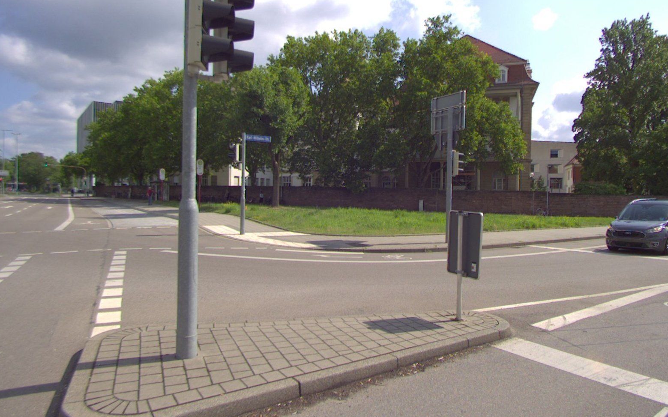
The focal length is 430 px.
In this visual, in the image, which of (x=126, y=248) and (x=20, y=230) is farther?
(x=20, y=230)

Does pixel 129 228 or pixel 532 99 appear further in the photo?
pixel 532 99

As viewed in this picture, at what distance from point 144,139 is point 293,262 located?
2116 inches

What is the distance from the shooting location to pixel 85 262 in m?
8.91

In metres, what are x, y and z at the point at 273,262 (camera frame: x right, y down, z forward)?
(-1.37, 1.17, 9.73)

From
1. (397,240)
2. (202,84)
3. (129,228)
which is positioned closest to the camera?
(202,84)

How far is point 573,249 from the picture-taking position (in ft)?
46.0

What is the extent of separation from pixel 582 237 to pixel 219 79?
19189mm

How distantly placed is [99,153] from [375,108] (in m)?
46.6

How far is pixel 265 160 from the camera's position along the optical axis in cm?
4645

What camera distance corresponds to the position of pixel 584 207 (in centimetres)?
3974

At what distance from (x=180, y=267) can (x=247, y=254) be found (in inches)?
96.5

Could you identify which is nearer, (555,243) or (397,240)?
(397,240)

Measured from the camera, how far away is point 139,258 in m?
9.50

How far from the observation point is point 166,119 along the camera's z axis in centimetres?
5655

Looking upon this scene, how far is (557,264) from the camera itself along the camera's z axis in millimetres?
10540

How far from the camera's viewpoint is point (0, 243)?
1183 centimetres

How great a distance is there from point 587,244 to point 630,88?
44.6m

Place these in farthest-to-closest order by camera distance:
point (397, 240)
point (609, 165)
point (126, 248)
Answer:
point (609, 165)
point (397, 240)
point (126, 248)

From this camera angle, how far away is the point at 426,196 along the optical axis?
43.7 m

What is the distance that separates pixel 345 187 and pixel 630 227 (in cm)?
3503

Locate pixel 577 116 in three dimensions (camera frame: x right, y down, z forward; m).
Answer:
(40.70, -14.77, 69.40)

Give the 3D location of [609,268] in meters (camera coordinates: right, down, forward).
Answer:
(6.57, 1.38, 9.98)
